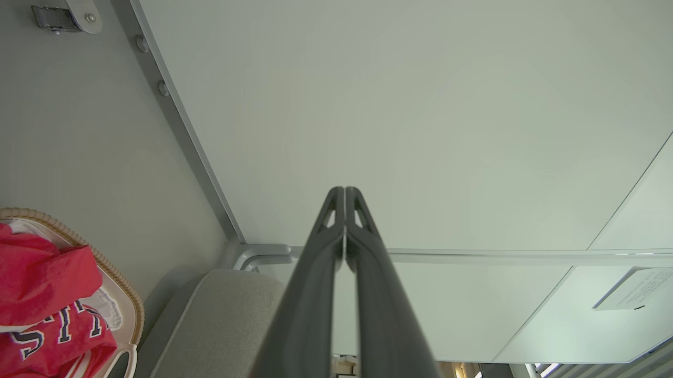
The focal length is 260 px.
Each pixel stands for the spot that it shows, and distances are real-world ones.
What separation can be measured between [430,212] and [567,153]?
0.336 m

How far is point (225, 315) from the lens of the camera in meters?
0.561

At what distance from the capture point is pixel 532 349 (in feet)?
3.690

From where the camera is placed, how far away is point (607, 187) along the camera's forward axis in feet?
1.929

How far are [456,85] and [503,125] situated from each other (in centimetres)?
14.2

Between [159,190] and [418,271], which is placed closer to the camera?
[159,190]

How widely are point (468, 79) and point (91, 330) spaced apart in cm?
72.5

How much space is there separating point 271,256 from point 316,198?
1.101ft

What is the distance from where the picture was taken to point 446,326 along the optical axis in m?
1.079

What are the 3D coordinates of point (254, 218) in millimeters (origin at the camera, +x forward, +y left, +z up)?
(808, 259, -122)

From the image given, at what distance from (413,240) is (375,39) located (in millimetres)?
579

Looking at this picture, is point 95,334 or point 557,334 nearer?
point 95,334

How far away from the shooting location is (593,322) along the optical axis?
93.9 centimetres

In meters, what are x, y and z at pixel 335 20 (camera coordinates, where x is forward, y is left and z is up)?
(0.465, 0.002, 0.293)

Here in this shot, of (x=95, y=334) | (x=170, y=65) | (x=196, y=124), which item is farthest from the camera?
(x=196, y=124)

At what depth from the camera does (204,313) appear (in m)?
0.567

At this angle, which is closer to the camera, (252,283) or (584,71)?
(584,71)

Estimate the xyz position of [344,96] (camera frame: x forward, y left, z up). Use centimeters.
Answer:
(54.8, -1.7, 18.0)

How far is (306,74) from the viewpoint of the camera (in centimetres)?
52.9

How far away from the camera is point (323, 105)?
565 mm

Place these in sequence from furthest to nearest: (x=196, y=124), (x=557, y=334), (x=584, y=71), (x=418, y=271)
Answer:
(x=557, y=334)
(x=418, y=271)
(x=196, y=124)
(x=584, y=71)

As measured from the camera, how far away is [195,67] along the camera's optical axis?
542 mm

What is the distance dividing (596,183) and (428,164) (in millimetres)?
402
